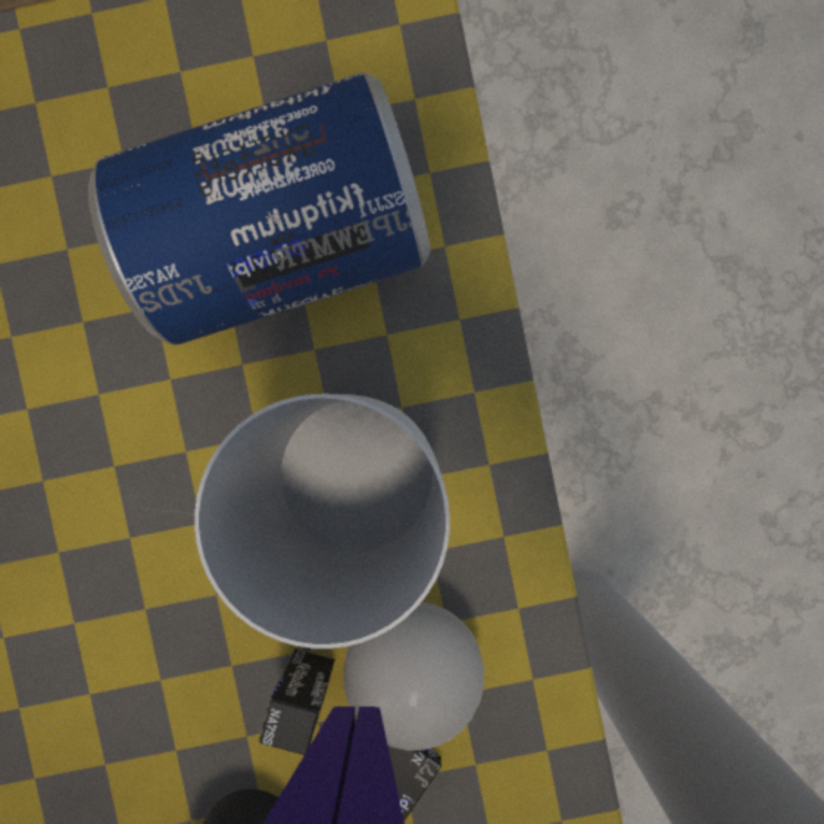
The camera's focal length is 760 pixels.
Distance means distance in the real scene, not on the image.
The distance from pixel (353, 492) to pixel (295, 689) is 0.082 meters.
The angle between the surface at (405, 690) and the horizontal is 10 degrees.
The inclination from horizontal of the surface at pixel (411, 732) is 27 degrees.
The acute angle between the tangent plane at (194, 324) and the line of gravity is 20 degrees.
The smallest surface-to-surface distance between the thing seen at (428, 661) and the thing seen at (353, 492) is 0.019 meters.
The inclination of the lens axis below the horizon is 88 degrees.
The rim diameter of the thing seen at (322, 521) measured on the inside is 0.069 meters.
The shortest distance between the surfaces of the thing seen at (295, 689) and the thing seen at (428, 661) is 0.007 meters.
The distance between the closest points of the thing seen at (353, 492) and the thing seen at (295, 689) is 0.047 meters.
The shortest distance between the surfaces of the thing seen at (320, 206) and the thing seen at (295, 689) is 0.137 meters.
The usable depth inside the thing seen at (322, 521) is 0.114 meters.
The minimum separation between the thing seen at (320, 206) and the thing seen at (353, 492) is 0.038 meters.
